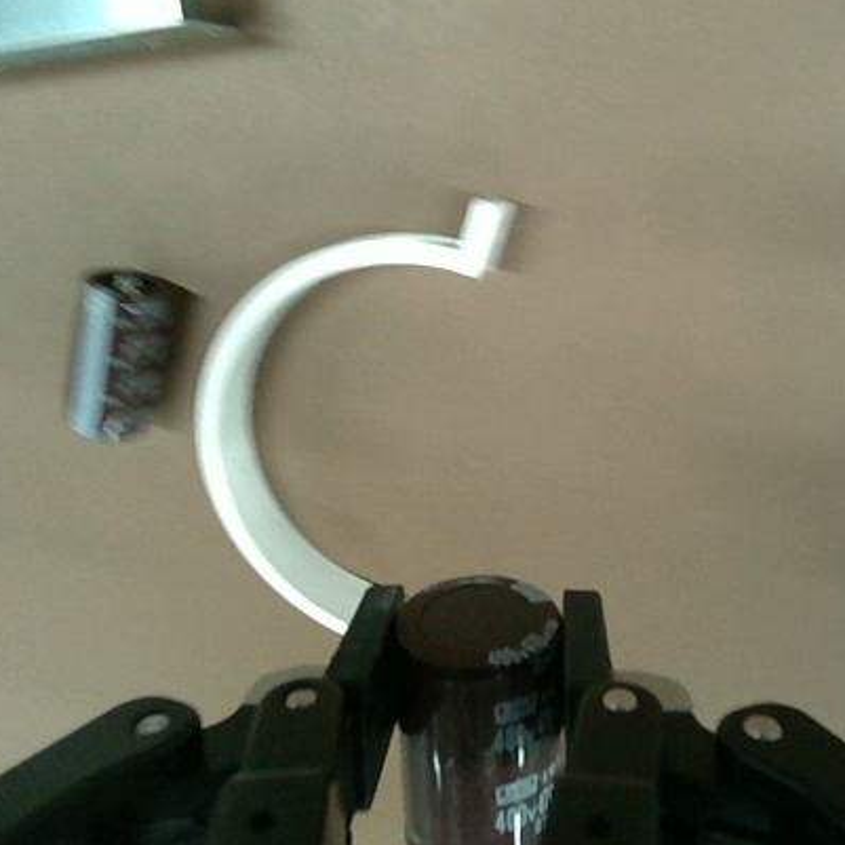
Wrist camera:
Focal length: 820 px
If this picture were projected onto a translucent screen, which side would the electrolytic capacitor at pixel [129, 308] be on for someone watching from behind it: left or right? Answer: right
Listing the electrolytic capacitor and the white curved bracket by position from left to right, someone accidentally reversed the order. Which ended up last, the electrolytic capacitor or the white curved bracket? Answer: the electrolytic capacitor
